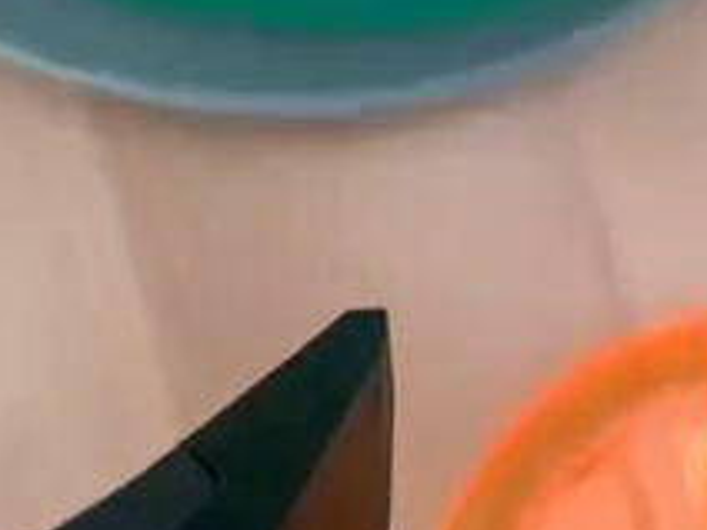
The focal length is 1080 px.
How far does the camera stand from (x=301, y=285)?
0.727 ft

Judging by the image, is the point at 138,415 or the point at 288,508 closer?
the point at 288,508

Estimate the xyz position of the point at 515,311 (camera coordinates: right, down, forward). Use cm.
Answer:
(3.3, 0.9, 22.1)

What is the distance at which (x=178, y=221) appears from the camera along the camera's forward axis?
0.728 ft

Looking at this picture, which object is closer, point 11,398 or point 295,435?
point 295,435

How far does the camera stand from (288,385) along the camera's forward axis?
8.8cm

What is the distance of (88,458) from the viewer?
0.728ft

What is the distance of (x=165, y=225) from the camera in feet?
0.728

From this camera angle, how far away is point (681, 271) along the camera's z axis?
220mm

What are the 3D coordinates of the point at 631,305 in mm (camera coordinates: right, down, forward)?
(57, 8, 220)

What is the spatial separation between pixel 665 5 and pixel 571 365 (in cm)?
7.7

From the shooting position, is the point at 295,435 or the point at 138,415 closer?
the point at 295,435

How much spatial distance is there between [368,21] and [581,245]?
0.214ft

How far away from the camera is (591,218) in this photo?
22.1 cm

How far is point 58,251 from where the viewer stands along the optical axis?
0.729 ft

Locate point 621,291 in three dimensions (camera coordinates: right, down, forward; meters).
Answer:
(0.055, 0.005, 0.220)

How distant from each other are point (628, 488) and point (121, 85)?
0.417ft

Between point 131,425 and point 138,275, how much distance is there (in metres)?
0.029

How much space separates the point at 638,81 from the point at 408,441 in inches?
3.45

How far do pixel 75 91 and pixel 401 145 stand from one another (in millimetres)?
66

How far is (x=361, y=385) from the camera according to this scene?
0.087 metres
